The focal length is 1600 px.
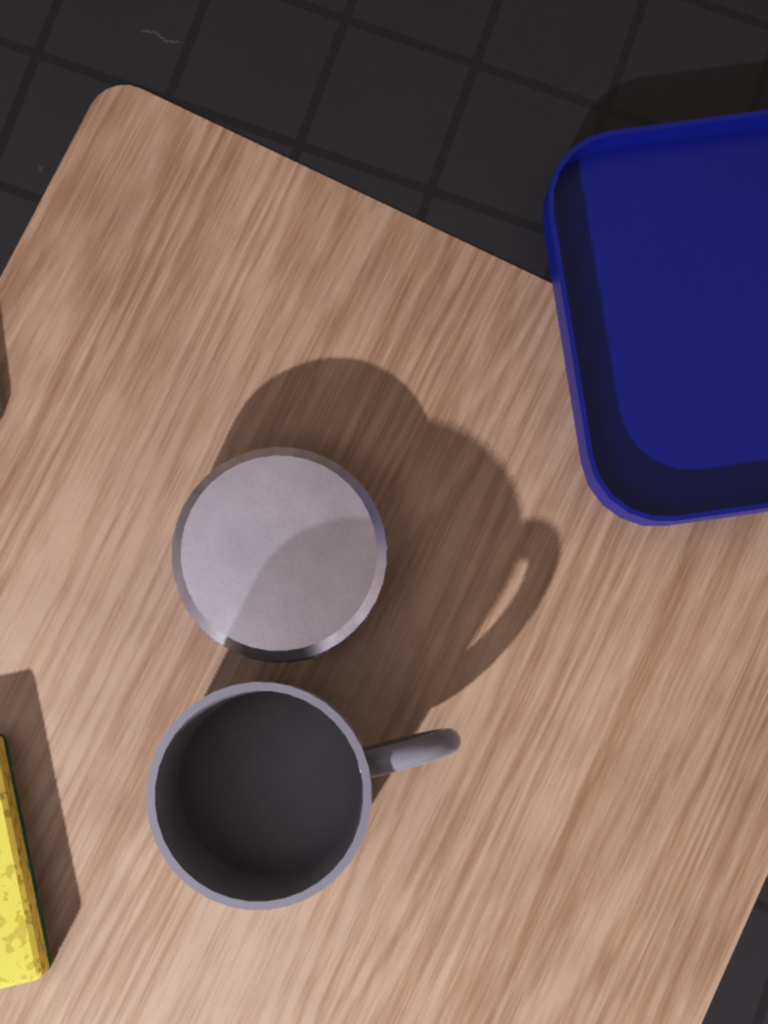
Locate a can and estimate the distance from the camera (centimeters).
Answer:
(279, 554), 62.7 centimeters

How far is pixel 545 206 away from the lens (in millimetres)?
672

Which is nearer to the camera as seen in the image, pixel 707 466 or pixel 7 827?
pixel 7 827

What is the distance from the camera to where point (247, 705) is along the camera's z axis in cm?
65.1

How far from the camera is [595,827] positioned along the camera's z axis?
65.2cm

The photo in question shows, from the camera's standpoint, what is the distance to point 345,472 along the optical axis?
0.634 metres

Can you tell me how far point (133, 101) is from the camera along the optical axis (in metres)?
0.682

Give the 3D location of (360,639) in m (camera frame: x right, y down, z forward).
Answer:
(-0.010, 0.053, 0.659)

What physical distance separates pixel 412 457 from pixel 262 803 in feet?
0.508

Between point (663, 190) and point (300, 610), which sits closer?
point (300, 610)

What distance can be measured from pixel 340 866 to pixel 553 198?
0.286 meters

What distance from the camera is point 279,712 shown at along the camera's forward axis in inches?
25.62

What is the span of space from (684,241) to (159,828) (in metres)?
0.327

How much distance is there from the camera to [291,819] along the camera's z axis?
646 millimetres

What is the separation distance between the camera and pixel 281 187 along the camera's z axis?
0.680 m

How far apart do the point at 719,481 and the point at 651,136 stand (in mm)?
148

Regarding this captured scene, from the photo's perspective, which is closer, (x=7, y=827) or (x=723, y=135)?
(x=7, y=827)

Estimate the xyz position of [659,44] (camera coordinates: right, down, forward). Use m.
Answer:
(0.119, -0.202, 0.691)
